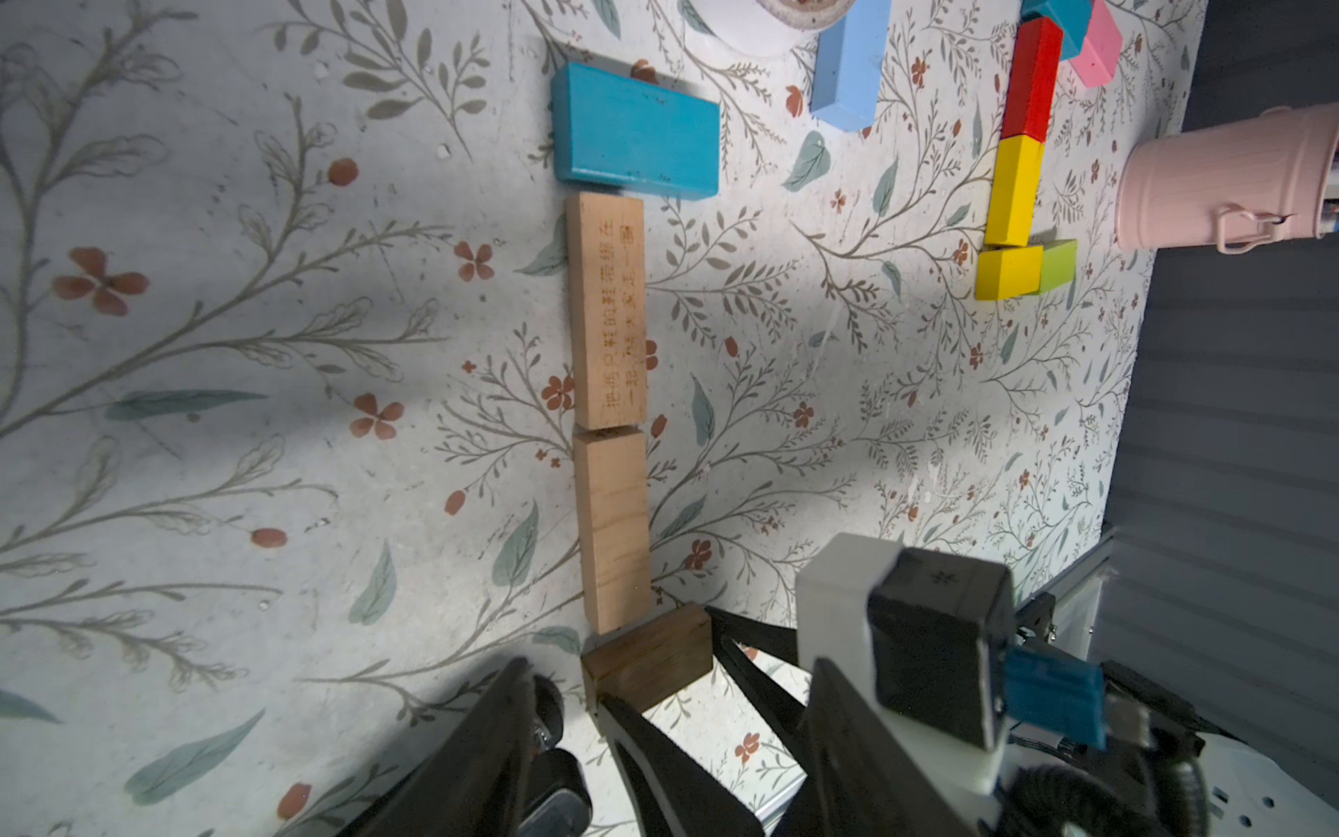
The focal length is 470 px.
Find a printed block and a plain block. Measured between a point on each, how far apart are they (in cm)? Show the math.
Printed block: at (607, 312), depth ≈ 16.2 cm
Plain block: at (614, 531), depth ≈ 18.0 cm
Gap in the image plane ≈ 7.5 cm
Depth gap = 18.0 - 16.2 = 1.8 cm
Straight-line distance = √(gap in the image plane² + depth gap²) = √(7.5² + 1.8²) = 7.7 cm
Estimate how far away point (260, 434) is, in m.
0.128
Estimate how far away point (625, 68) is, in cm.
16.3
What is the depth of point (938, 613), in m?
0.099
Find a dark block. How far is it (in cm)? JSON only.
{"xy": [645, 664], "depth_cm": 19.6}
